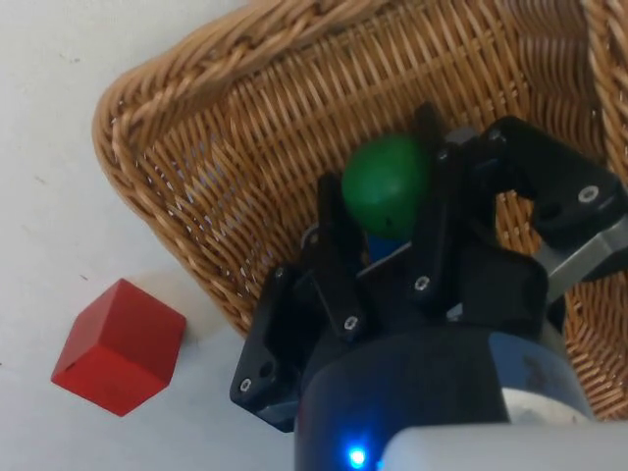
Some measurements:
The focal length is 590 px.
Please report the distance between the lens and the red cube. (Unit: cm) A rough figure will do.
Approx. 32 cm.

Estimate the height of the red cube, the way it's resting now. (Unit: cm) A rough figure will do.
Approx. 5 cm.

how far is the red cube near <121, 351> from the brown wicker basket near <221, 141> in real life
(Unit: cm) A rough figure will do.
Approx. 13 cm.

